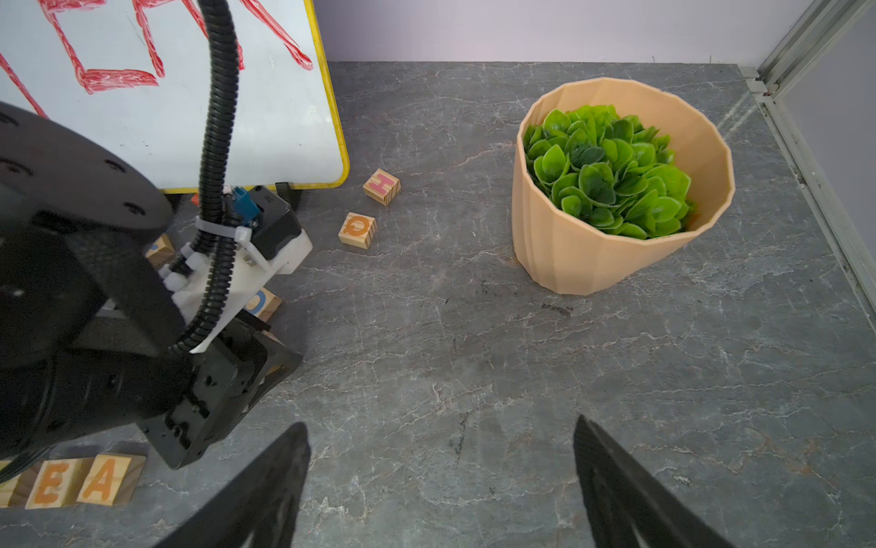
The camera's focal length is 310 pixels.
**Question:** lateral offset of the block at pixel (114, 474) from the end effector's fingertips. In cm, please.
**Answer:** left 24.8 cm

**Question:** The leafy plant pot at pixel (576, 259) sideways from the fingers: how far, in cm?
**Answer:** right 9.3 cm

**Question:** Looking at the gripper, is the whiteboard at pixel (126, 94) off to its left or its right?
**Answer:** left

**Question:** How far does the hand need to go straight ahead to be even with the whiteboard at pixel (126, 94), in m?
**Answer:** 0.259 m

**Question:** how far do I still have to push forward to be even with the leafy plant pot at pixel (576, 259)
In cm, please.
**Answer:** 13.1 cm

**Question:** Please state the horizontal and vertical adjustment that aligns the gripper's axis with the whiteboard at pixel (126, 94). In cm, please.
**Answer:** left 29.7 cm, up 9.5 cm

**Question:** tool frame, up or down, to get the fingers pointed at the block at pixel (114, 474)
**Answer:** down

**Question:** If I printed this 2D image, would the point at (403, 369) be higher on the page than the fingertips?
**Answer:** yes

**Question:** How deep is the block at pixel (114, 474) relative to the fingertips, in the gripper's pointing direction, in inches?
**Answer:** 3.1 in

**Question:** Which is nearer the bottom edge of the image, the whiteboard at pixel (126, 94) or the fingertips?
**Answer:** the fingertips

